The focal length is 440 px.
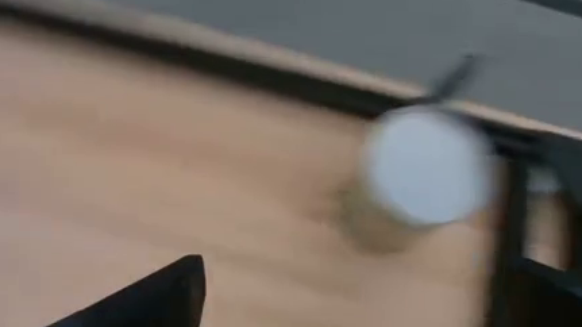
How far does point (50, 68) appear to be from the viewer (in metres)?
0.363

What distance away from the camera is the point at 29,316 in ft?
0.964

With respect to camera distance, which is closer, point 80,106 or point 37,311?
point 37,311

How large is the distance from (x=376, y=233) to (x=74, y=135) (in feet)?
0.772

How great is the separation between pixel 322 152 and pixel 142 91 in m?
0.149

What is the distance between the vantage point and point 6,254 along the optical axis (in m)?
0.308

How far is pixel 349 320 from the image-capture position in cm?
29.9

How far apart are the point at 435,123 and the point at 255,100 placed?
0.156 m

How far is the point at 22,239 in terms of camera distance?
1.025 ft

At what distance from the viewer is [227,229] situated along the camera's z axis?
320 millimetres

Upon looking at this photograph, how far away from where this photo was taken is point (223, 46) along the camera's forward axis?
367mm

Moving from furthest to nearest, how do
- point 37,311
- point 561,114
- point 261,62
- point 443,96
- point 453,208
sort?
point 561,114 > point 261,62 > point 443,96 > point 37,311 > point 453,208

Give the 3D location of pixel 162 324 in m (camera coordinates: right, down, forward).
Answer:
(-0.024, 0.030, 0.082)

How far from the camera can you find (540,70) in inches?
55.74

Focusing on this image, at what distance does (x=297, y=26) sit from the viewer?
55.90 inches

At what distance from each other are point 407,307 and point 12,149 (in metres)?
0.311

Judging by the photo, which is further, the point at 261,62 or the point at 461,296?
the point at 261,62

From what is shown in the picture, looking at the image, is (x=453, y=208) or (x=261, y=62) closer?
(x=453, y=208)

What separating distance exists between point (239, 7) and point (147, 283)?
1.417 metres

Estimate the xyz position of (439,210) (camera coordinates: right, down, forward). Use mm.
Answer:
(80, 25, 231)

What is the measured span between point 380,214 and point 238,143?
13.7 cm

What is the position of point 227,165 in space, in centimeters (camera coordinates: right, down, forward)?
(-4.7, 0.2, 33.8)

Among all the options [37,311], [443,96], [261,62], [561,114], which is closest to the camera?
[37,311]
